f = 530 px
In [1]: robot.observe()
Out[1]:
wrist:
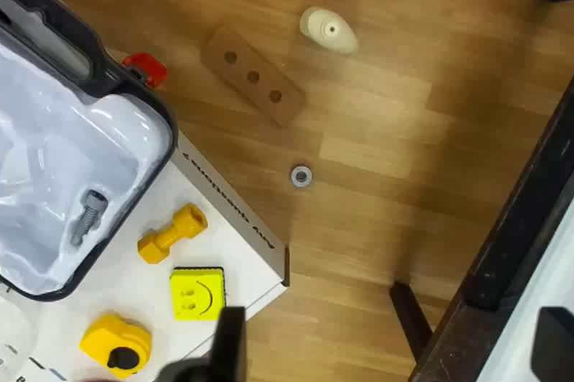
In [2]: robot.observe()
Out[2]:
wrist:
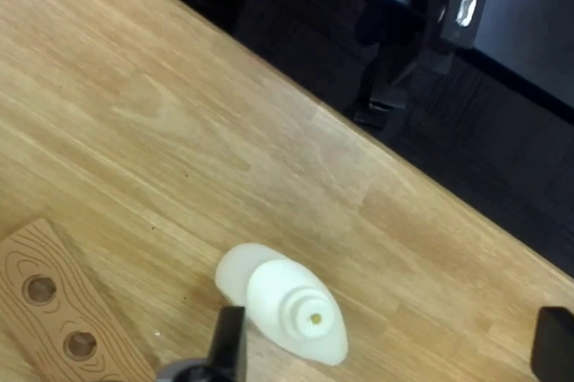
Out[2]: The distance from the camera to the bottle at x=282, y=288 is 186mm.
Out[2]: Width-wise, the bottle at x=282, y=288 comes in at 29mm.
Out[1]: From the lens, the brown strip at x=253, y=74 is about 567mm away.
